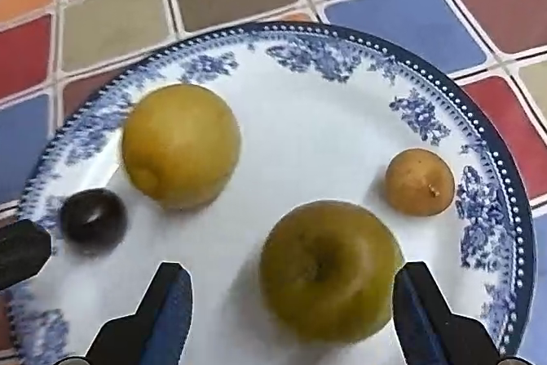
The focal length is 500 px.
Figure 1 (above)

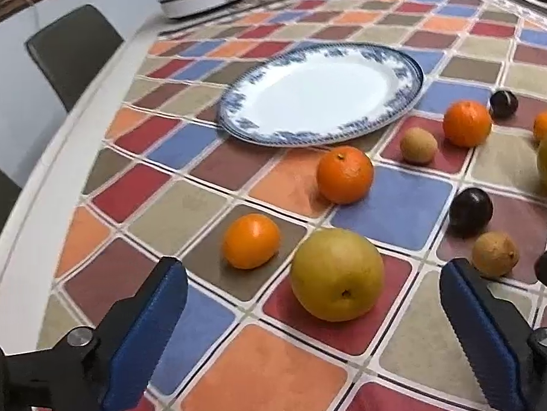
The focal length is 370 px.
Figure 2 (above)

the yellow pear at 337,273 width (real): 0.048 meters.
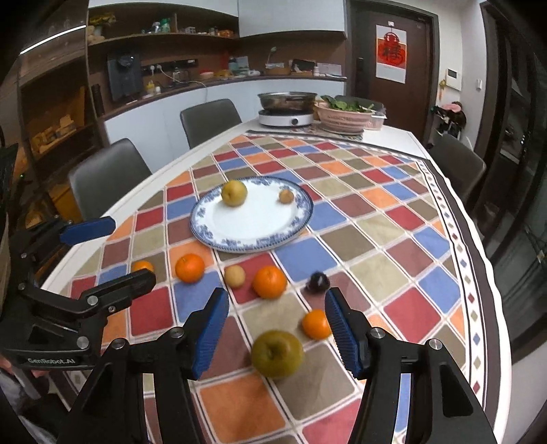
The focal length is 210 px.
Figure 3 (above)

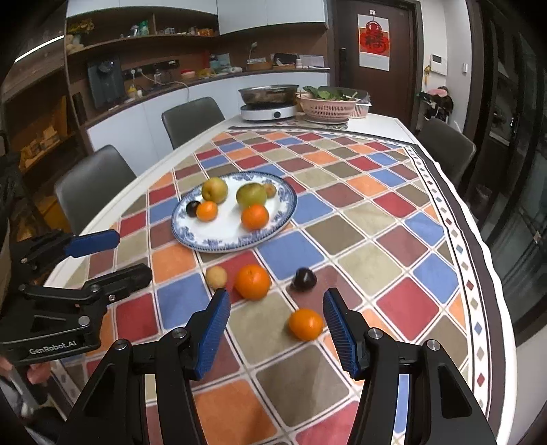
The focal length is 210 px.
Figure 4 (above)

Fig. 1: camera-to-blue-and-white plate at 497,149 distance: 0.197 meters.
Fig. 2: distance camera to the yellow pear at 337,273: 0.169 meters.
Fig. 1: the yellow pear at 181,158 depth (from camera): 0.181 meters.
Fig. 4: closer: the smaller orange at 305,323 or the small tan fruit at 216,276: The smaller orange.
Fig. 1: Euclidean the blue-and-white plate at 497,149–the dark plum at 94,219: 0.166 meters.
